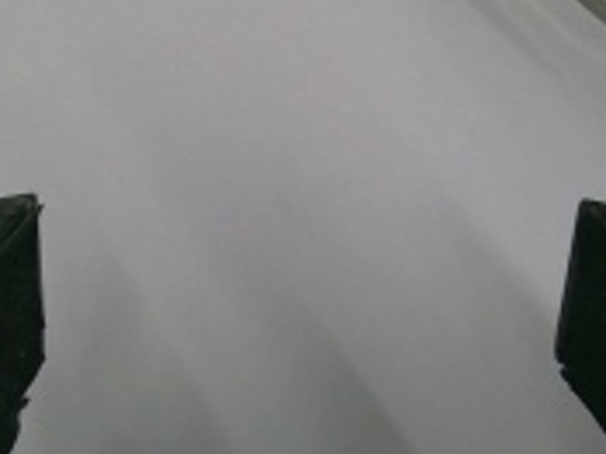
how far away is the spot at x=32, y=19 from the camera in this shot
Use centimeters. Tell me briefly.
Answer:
16.7 cm.
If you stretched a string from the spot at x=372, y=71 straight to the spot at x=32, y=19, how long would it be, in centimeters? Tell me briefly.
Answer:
They're about 8.0 cm apart.
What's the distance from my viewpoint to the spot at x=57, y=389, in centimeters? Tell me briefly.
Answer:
I'd estimate 12.4 cm.
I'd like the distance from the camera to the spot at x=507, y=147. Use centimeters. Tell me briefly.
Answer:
About 17.0 cm from the camera.
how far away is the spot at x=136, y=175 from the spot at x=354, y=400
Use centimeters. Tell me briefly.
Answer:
approx 6.0 cm
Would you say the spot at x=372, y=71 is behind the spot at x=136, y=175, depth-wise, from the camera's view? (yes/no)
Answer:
Yes.
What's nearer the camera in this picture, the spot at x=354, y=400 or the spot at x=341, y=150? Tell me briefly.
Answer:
Pretty sure it's the spot at x=354, y=400.
